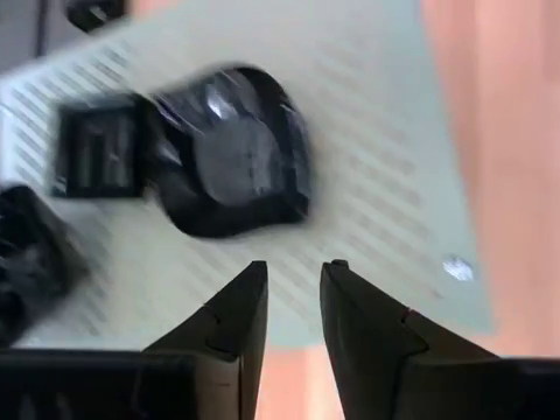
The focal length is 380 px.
Checking: how far is the spot at pixel (450, 218) from my camera right now? Use a full sentence. From the lens, the spot at pixel (450, 218) is about 19.0 cm away.
For the spot at pixel (310, 397) and the spot at pixel (168, 340), which is farther from the camera? Use a full sentence. Given the spot at pixel (310, 397) and the spot at pixel (168, 340), the farther one from the lens is the spot at pixel (310, 397).
Depth-wise, the spot at pixel (151, 188) or the spot at pixel (49, 16): which comes first? Use a full sentence. Checking the spot at pixel (151, 188) against the spot at pixel (49, 16), the one with less depth is the spot at pixel (151, 188).
